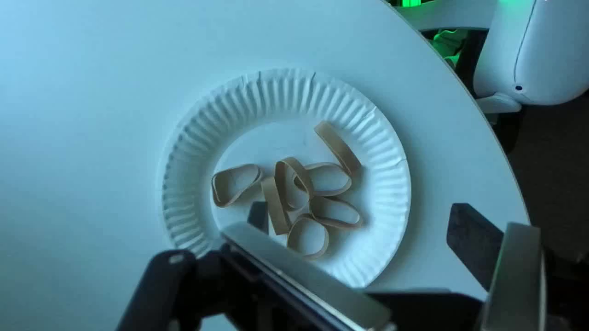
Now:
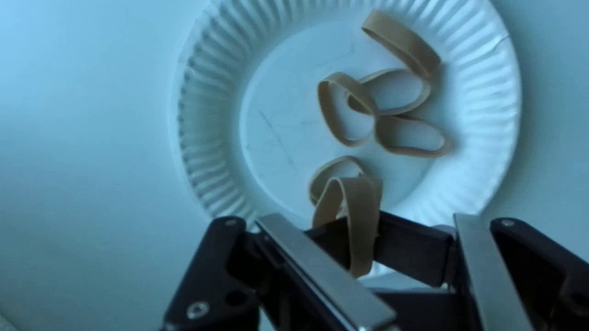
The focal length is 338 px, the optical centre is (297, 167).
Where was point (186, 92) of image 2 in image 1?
[177, 148]
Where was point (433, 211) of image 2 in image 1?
[345, 269]
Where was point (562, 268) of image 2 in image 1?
on the gripper
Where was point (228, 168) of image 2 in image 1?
[195, 209]
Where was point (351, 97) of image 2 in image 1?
[297, 178]
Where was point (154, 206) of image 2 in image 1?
[128, 227]
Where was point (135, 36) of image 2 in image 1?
[149, 101]
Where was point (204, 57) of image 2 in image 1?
[196, 127]
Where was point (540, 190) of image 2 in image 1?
[422, 267]
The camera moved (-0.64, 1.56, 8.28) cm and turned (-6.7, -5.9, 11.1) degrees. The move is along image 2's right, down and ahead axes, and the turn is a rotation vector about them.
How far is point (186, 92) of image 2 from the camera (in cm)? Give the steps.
Match in image 1: (177, 148)
Lens distortion: small
Without the rotation = (177, 148) rotated by (6.7, 5.9, -11.1) degrees = (209, 129)
Disparity in y = 129 − 92 = 37 px
Pixels from centre = 129 − 167 = -38 px
Depth = (focal length × move down − pixels from centre × move ahead) ÷ disparity = (338 × 1.56 − (-38) × 8.28) ÷ 37 = (527.28 − (-314.64)) ÷ 37 = 841.92 ÷ 37 = 22.8 cm
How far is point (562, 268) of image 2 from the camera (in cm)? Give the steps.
Match in image 1: it moves with the camera, so can't triangulate
Depth by eye ≈ 9.4 cm
